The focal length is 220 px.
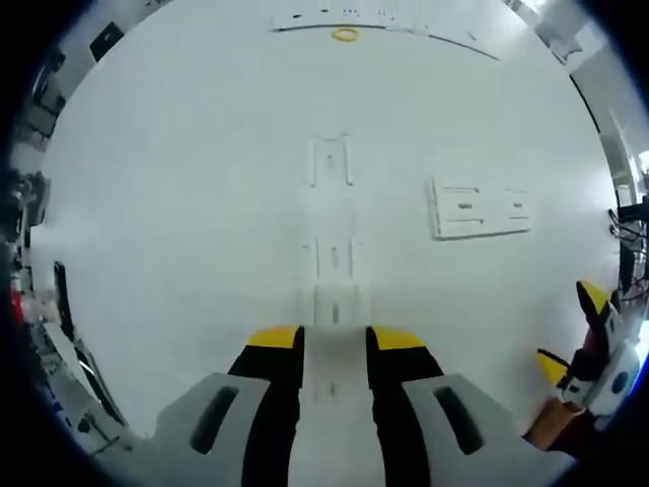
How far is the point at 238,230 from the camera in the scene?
12.4 cm

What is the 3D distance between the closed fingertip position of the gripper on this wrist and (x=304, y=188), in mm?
84

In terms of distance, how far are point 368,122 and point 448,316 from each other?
0.453 feet

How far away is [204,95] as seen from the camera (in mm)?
132

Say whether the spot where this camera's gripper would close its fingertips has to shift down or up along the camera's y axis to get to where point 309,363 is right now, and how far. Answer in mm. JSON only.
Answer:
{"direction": "down", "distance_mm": 25}

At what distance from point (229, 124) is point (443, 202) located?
0.524ft

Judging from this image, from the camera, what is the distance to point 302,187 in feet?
0.41

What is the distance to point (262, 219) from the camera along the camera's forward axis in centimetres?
12.4

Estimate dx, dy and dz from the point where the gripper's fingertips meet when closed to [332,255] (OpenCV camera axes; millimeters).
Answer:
(2, -43, 1)

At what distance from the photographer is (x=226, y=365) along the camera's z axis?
0.389 feet

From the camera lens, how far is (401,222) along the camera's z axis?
0.12 m

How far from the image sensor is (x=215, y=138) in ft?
0.42

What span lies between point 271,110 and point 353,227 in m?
0.10

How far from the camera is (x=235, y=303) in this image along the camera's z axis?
122mm

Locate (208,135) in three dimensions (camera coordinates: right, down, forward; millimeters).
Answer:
(-95, -81, 129)

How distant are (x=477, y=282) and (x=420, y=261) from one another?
0.156 ft

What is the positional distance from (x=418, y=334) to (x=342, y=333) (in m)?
0.05

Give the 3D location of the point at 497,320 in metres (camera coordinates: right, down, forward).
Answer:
(0.123, 0.058, 0.118)

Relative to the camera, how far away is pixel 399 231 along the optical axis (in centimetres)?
12.3

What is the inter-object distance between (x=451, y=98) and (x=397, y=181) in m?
0.10

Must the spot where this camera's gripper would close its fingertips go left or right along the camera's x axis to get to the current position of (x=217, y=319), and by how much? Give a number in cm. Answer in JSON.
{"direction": "left", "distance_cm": 7.4}

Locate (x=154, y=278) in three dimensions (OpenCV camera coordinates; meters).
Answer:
(-0.140, 0.028, 0.124)
